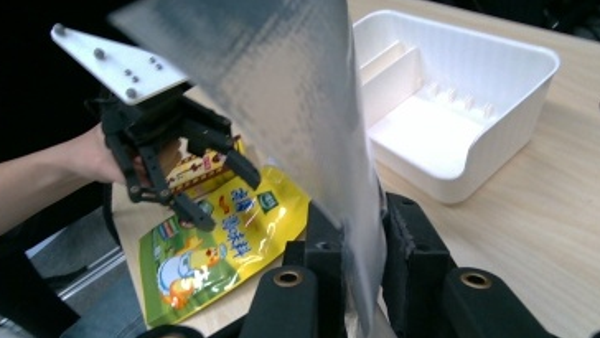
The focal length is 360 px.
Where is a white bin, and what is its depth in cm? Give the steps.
Location: (457, 81)
Opposite edges: (421, 187), (460, 28)
Apparent size = sqrt((460 - 421)^2 + (187 - 28)^2) = 164 px
Physical size: about 17.1 cm
Depth = focal length * physical size / apparent size = 360 * 17.1 / 164 = 37.5 cm
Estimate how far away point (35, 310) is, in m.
0.559
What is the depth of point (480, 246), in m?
0.310
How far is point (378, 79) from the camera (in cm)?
41.1
